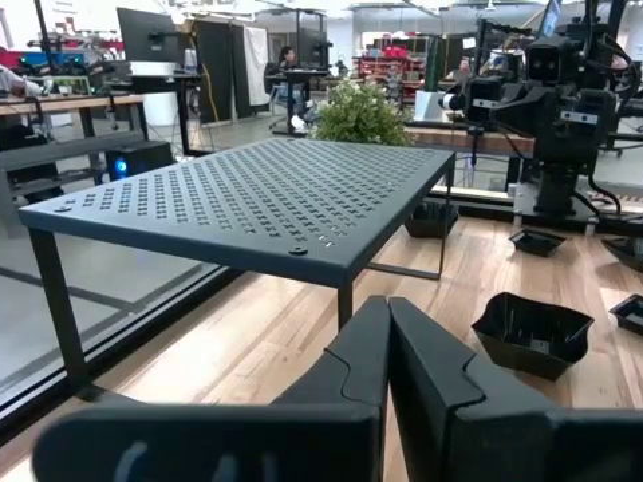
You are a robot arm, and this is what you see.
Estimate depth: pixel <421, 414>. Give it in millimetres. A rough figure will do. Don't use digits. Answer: Seventy-three millimetres
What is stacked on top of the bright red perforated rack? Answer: The rack is dark grey, and its top is empty.
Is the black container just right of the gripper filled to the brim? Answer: No, it looks mostly empty.
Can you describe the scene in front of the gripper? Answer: A dark metal rack with a perforated top stands on a light wood surface, with several black containers to its right. Green foliage and a black robotic arm are further back. Behind them is a busy workshop with desks, monitors and a few people.
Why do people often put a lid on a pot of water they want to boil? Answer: A lid traps heat and steam, so the water boils faster.
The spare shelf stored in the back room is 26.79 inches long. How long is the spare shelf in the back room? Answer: The spare shelf is 26.79 inches long.
